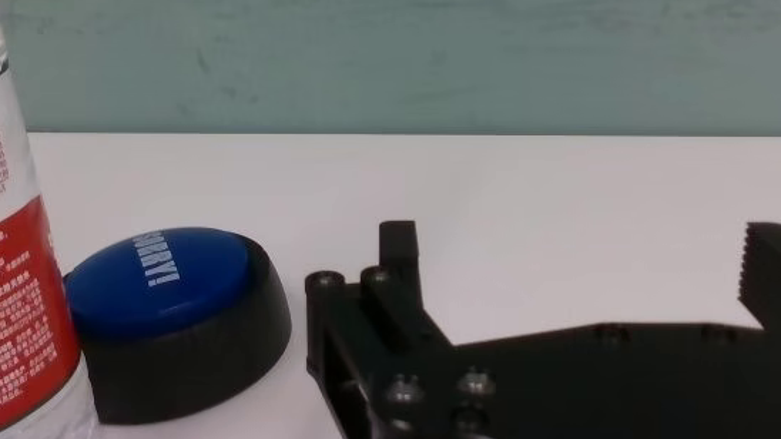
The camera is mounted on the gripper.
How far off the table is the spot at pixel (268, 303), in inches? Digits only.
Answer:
0.9
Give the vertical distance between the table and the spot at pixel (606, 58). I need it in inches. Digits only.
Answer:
1.7
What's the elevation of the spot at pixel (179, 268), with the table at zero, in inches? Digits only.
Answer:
1.6
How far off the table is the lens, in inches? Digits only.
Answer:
7.3
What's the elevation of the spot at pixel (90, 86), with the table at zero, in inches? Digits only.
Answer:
1.2
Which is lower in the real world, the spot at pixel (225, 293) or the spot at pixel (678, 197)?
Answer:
spot at pixel (678, 197)
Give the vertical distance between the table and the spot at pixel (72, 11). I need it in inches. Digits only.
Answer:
3.2
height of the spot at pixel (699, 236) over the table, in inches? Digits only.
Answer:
0.0
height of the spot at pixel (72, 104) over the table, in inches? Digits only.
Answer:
0.7
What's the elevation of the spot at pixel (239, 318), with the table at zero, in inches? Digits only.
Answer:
1.1
